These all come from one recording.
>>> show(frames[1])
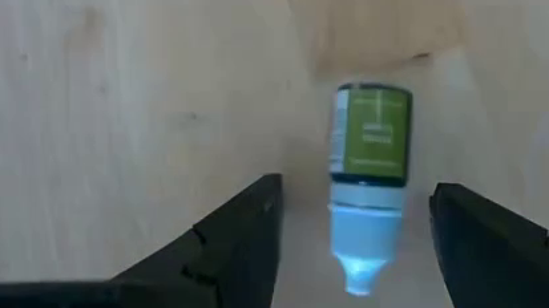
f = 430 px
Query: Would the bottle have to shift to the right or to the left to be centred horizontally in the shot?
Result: Left.
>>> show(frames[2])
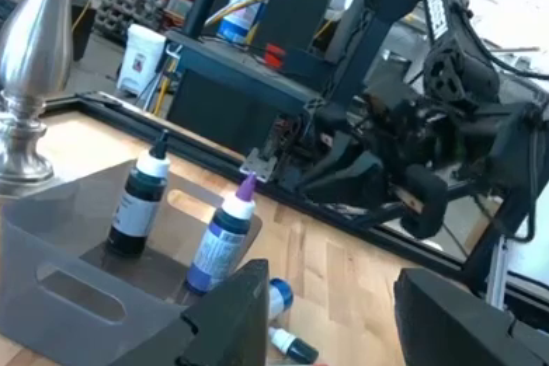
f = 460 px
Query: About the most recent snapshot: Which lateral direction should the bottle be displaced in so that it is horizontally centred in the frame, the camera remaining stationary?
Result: Right.
